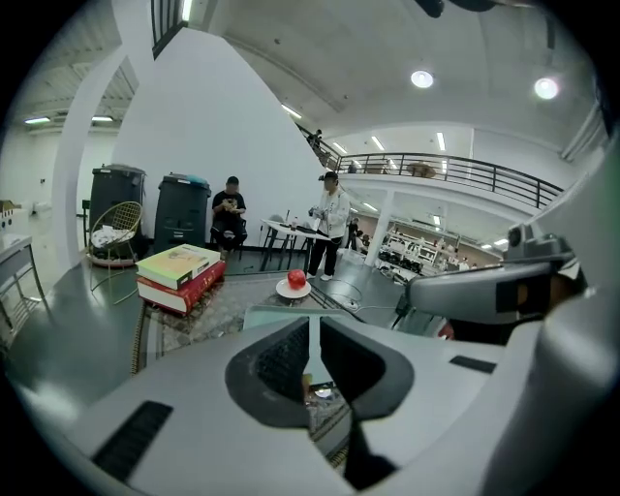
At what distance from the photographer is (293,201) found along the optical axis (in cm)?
298.7

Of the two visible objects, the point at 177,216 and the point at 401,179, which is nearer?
the point at 177,216

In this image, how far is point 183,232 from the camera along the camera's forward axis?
1328 mm

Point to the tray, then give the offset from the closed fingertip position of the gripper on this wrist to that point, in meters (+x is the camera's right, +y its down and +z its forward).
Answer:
[268, 314], offset (-0.135, 0.143, 0.287)

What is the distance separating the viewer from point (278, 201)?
2.757m

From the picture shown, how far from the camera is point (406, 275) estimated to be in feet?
11.192

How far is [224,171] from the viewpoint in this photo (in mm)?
1950

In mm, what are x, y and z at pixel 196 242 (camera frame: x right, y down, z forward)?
(-1376, -57, 1472)

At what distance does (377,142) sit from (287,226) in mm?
4925

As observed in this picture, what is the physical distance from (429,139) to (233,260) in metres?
5.997

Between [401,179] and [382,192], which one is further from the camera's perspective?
[382,192]

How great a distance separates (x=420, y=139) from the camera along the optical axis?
3.301 m

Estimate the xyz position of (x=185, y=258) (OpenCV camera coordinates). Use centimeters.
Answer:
(-39.6, 3.4, 37.4)

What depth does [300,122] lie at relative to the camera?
14.063 feet

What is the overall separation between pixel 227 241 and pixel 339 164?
487.1cm

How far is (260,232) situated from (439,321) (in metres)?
3.629

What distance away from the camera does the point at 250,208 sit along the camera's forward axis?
2.440 m

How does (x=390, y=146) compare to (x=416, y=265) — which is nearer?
(x=416, y=265)
